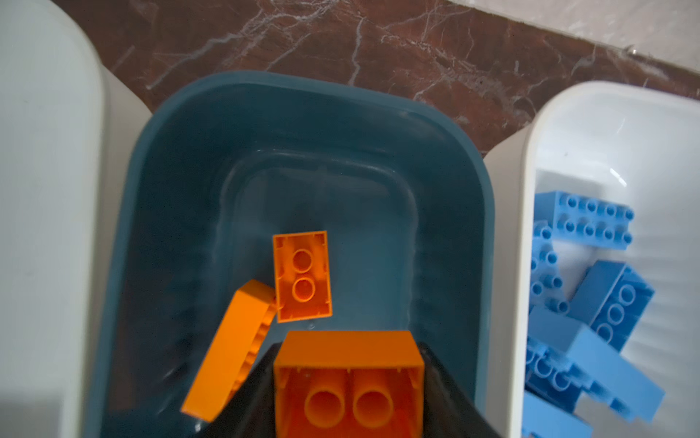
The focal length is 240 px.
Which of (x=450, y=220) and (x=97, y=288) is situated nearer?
(x=97, y=288)

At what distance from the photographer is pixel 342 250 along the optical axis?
173mm

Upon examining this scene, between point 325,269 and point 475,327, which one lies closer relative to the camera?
point 475,327

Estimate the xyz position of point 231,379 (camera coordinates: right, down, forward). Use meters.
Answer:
(-0.063, 0.081, 0.132)

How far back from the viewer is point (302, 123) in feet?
0.453

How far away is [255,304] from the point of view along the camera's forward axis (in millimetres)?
136

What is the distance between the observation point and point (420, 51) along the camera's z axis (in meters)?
0.189

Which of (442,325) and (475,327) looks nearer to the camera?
(475,327)

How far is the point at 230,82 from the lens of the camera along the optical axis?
0.106m

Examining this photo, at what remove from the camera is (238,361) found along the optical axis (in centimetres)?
13.3

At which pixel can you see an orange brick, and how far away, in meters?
(348, 379), 0.075 meters

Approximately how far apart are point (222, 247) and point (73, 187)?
73 millimetres

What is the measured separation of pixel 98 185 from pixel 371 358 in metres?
0.124

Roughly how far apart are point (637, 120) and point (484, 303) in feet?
0.486

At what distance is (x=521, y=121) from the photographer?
0.197 meters

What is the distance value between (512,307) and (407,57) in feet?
0.567

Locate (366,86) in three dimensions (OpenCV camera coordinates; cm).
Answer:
(1.3, -9.1, 18.2)

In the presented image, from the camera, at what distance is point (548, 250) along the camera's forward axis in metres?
0.170
